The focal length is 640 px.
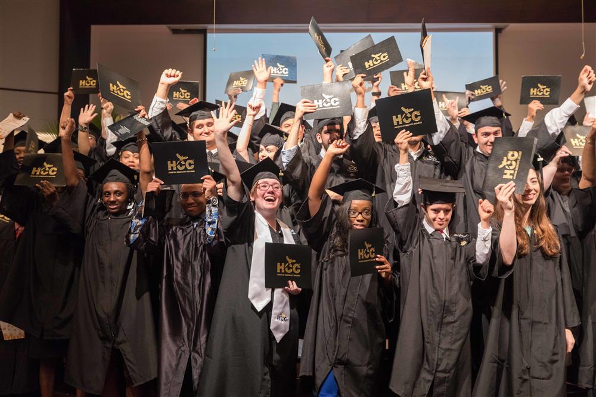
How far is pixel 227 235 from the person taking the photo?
4.15m

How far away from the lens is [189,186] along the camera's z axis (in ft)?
14.5

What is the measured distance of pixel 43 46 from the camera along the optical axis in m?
8.15

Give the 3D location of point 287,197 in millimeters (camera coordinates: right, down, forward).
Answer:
(-80, -7, 4973)

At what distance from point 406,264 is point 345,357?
72cm

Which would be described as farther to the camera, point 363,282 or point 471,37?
point 471,37

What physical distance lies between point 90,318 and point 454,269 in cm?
248

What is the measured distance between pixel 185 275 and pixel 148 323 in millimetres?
447

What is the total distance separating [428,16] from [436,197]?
176 inches

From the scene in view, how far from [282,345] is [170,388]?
2.49 ft

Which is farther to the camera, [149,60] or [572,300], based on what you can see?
[149,60]

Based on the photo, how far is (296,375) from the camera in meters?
4.94

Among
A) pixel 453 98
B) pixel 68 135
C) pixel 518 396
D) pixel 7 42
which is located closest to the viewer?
pixel 518 396

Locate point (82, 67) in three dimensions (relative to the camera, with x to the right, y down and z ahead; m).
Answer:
(-2.81, -1.71, 8.41)

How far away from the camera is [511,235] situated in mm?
3957

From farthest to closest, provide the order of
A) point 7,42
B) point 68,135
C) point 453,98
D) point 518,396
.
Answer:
point 7,42, point 453,98, point 68,135, point 518,396

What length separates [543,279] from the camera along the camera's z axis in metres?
4.18

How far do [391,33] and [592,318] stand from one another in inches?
191

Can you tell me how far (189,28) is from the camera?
862 cm

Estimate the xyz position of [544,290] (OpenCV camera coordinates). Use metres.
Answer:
(1.60, 0.60, 4.17)

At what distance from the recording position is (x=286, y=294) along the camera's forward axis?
13.9 feet

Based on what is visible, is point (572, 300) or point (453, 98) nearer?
point (572, 300)

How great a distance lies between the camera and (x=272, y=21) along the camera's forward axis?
8.23 meters
